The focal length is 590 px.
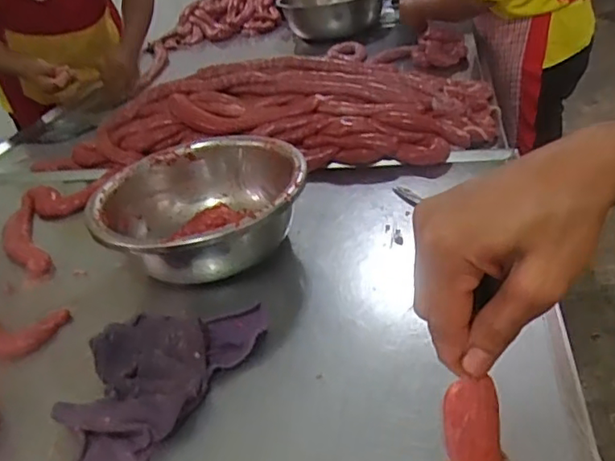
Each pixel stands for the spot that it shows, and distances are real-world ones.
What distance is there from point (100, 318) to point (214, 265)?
6.02 inches

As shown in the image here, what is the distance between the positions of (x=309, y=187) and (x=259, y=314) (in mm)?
316

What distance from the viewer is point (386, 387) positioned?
60.4 centimetres

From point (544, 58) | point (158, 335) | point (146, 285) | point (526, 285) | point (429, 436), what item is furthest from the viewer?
point (544, 58)

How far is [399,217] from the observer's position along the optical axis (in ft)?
2.818

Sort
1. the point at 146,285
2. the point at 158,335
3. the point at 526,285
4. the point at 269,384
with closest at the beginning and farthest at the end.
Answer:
the point at 526,285
the point at 269,384
the point at 158,335
the point at 146,285

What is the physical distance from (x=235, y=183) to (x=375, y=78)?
32.2 cm

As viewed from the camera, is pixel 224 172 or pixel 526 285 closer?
pixel 526 285

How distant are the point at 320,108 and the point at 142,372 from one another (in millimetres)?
580

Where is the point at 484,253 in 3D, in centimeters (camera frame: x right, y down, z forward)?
(8.3, 1.1, 27.2)

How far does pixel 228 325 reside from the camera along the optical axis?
70.5 cm

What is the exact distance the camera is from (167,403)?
0.591 metres

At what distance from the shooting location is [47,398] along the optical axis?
0.671 m

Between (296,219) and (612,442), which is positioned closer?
(296,219)

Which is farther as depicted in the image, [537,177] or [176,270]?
[176,270]

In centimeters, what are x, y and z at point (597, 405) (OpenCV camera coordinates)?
(73.9, 44.6, 146.9)

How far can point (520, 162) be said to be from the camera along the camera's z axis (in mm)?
291

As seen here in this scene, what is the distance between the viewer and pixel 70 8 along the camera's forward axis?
1497 mm

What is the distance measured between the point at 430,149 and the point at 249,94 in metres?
0.363

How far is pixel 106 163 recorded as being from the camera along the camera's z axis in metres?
1.104

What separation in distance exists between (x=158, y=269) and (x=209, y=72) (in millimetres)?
506

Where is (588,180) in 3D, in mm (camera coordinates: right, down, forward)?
(133, -24, 271)

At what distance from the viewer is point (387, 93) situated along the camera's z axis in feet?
3.325
